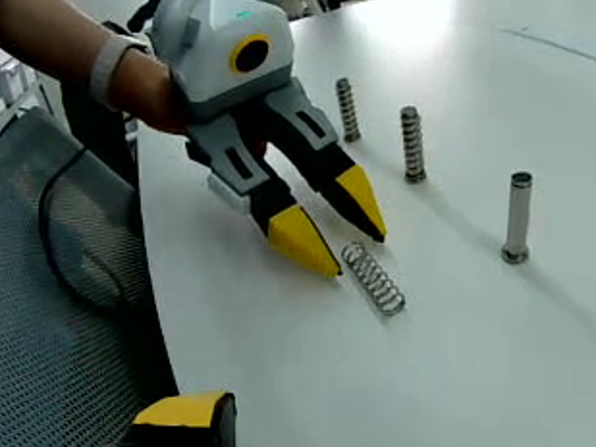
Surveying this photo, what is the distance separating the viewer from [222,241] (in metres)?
0.309

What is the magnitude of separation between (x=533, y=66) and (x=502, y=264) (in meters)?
0.342

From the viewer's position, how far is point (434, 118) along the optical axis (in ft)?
1.198

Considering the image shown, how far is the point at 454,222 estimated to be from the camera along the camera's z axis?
255 mm

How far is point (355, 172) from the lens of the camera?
0.256 metres

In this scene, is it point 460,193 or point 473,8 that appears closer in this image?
point 460,193

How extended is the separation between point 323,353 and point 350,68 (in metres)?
0.420

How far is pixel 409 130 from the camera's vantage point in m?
0.270

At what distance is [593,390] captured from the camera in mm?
143

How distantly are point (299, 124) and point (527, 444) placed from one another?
224mm

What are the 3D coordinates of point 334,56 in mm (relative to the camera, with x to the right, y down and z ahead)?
(44, -249, 582)

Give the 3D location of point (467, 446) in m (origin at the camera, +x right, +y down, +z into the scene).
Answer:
(0.067, 0.100, 0.150)

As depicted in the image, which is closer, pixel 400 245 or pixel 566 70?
pixel 400 245

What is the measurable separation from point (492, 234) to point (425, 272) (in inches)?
2.10

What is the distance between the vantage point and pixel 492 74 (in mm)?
417

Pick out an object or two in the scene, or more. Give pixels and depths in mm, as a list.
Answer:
- spring [375, 278]: 229 mm
- bare pin [515, 216]: 196 mm

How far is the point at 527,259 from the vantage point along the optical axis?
0.699ft

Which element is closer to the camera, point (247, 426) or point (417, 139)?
point (247, 426)
